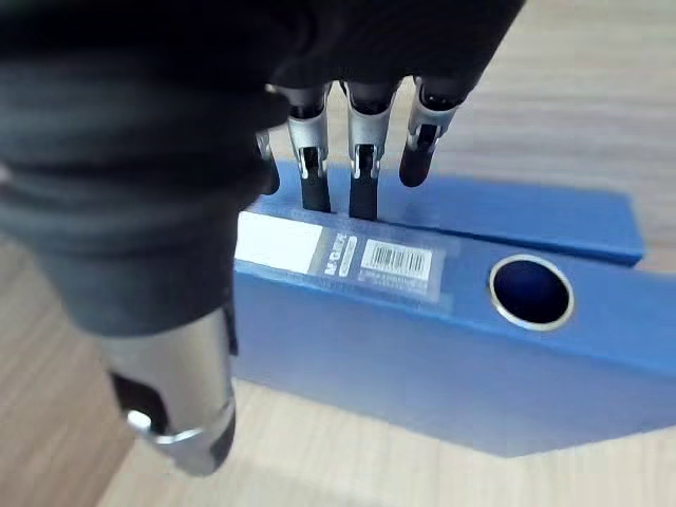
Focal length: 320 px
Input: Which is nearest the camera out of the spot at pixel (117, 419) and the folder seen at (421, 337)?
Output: The folder seen at (421, 337).
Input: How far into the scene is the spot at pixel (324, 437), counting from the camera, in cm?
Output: 29.6 cm.
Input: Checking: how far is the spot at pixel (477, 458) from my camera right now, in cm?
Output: 27.5 cm.
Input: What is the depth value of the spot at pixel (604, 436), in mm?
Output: 170 mm.
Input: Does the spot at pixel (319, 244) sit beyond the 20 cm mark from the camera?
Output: Nope.
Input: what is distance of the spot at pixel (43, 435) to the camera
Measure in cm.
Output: 23.2 cm.
